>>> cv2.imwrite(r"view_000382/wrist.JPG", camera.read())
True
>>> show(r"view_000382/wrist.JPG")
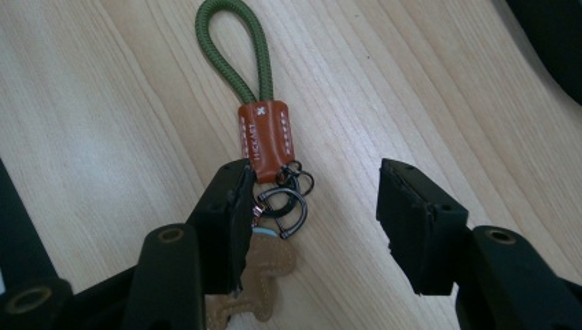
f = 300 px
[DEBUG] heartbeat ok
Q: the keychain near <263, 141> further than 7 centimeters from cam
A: yes
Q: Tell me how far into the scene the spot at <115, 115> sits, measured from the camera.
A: about 16.1 centimeters
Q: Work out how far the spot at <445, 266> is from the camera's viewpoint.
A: about 7.1 centimeters
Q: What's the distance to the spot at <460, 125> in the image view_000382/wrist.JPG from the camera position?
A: about 15.7 centimeters
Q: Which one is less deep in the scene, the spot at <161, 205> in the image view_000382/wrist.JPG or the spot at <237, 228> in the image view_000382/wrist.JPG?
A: the spot at <237, 228> in the image view_000382/wrist.JPG
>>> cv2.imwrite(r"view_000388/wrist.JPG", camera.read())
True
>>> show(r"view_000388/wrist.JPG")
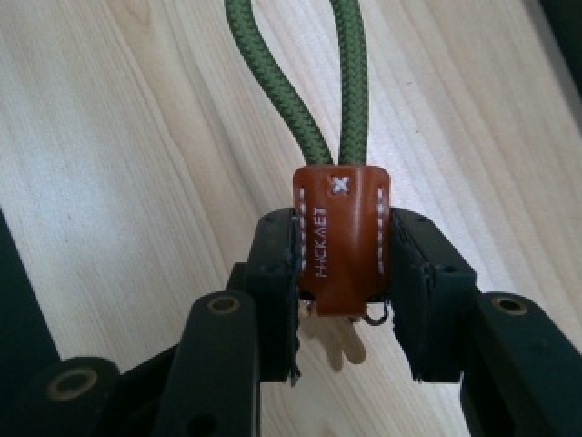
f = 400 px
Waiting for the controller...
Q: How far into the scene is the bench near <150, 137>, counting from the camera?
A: about 19.5 centimeters
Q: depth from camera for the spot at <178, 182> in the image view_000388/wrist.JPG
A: about 19.3 centimeters
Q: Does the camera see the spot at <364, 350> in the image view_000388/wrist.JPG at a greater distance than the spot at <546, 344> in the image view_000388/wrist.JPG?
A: yes
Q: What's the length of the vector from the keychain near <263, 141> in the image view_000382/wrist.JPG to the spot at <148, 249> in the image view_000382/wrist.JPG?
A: about 9.0 centimeters
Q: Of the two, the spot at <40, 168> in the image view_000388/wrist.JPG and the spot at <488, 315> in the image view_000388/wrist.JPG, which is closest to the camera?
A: the spot at <488, 315> in the image view_000388/wrist.JPG
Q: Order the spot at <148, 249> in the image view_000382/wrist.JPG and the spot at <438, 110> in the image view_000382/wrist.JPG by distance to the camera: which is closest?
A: the spot at <148, 249> in the image view_000382/wrist.JPG
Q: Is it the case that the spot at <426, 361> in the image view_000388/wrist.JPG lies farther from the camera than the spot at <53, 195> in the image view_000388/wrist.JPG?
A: no
